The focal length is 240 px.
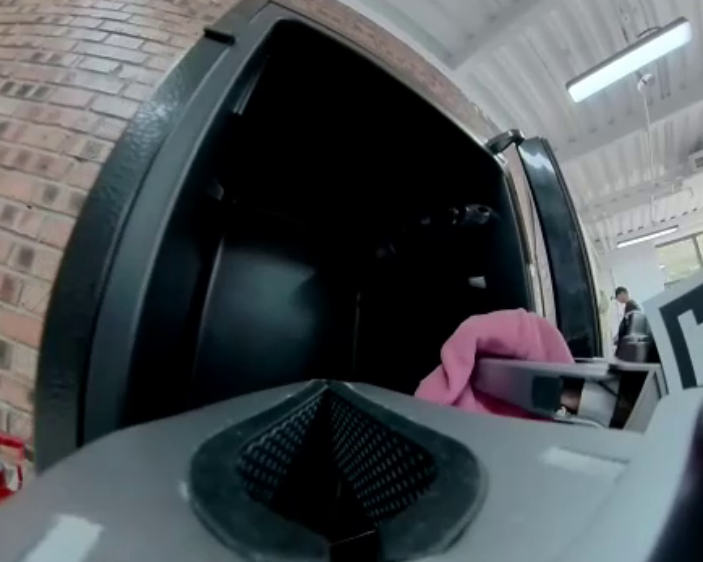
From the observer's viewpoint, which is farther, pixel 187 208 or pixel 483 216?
pixel 483 216

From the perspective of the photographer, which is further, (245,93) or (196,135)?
(245,93)

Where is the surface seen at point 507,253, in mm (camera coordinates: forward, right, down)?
(267, 186, -30)

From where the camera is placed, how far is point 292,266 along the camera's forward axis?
0.426 metres

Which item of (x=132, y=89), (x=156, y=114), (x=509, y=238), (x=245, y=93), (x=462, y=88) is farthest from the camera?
(x=462, y=88)

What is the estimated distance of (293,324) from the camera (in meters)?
0.409

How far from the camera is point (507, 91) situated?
5.379 feet

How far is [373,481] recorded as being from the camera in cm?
8.1

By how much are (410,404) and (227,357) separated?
333 millimetres

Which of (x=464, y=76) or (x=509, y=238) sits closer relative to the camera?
(x=509, y=238)

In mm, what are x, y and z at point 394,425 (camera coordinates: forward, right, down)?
(76, 15, 48)

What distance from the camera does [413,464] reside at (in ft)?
0.214

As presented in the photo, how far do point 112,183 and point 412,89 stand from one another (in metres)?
0.257

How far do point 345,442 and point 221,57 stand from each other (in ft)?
0.682

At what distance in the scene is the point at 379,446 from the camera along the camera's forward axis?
7.9cm

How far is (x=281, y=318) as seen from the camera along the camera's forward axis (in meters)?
0.399

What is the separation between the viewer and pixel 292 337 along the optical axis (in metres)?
0.405

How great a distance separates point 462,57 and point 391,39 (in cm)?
77.7

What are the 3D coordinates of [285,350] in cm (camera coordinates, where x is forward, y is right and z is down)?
(39.4, -10.8, 11.8)

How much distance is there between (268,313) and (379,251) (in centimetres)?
21.1

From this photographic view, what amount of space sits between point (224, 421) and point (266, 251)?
36.1 centimetres

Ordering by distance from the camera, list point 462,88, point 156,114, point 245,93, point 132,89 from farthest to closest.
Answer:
point 462,88 → point 132,89 → point 245,93 → point 156,114

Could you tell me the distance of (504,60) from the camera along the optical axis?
4.509 ft
